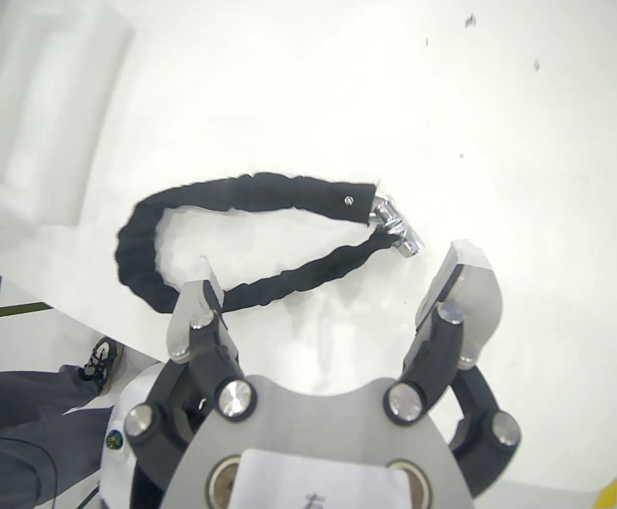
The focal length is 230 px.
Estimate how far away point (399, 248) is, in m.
0.193
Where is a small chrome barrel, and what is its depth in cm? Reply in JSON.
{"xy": [398, 231], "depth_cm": 16.1}
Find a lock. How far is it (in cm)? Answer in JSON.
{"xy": [241, 186], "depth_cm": 19.8}
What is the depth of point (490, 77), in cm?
18.6
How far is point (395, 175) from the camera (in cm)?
19.9
